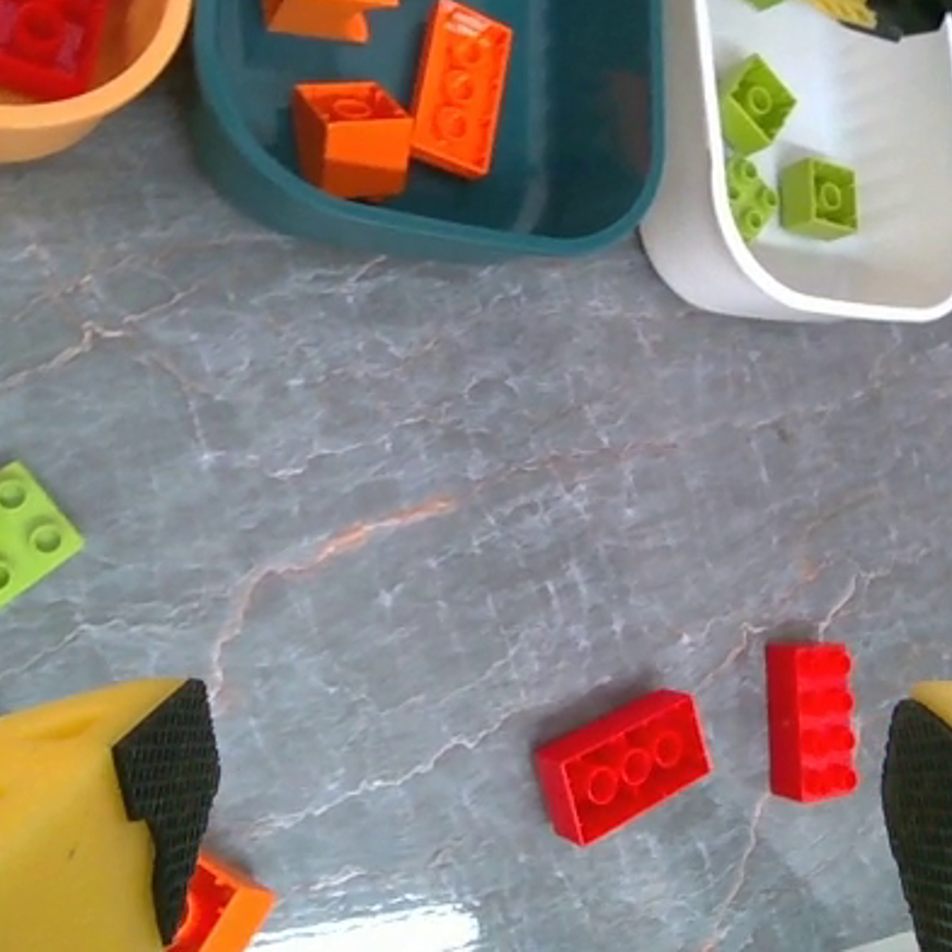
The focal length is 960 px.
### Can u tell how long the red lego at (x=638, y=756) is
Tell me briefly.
It's 6.8 centimeters long.

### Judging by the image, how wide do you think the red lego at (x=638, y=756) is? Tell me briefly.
3.6 centimeters wide.

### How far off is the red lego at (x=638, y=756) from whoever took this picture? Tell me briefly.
35.7 centimeters, roughly.

